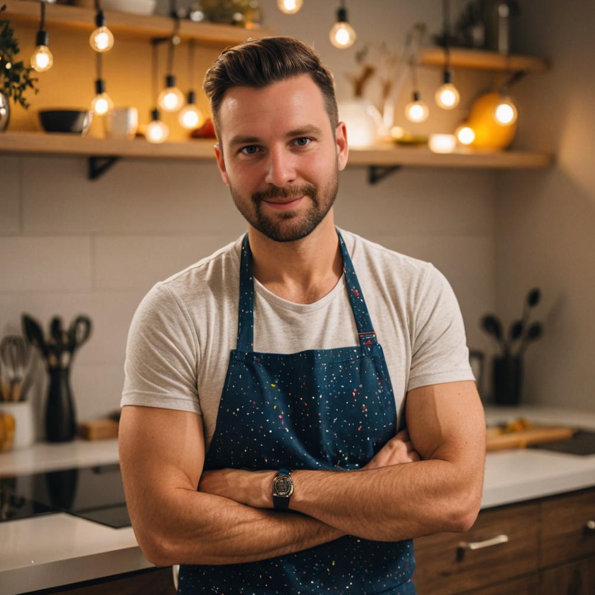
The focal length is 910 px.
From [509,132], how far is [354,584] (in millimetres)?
2280

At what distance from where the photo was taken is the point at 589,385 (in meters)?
3.24

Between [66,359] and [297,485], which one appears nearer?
[297,485]

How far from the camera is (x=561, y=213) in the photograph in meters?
3.35

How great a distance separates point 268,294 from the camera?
5.30ft

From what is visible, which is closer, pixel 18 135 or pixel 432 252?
pixel 18 135

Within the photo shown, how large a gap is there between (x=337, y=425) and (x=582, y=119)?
6.88 feet

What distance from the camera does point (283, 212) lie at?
5.05ft

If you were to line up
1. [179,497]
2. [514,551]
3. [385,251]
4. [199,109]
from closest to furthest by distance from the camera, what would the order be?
[179,497], [385,251], [514,551], [199,109]

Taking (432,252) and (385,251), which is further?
(432,252)

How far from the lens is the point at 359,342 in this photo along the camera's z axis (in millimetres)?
1609

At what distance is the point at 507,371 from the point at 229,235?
119cm

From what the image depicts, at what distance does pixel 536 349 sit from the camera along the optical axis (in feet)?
11.4

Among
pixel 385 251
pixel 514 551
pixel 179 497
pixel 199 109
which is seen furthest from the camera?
pixel 199 109

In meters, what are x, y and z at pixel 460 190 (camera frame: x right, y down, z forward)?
(0.64, -0.42, 3.56)

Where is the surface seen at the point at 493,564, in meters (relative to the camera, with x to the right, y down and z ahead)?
(0.49, 0.67, 2.27)

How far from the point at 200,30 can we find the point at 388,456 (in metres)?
1.60

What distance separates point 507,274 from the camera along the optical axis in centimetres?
361

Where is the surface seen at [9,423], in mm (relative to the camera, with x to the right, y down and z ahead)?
(-810, 354, 2560)

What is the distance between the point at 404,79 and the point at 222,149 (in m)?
1.92

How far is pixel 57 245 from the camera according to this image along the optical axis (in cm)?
272

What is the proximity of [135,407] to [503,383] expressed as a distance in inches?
86.9

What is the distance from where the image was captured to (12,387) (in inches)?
104
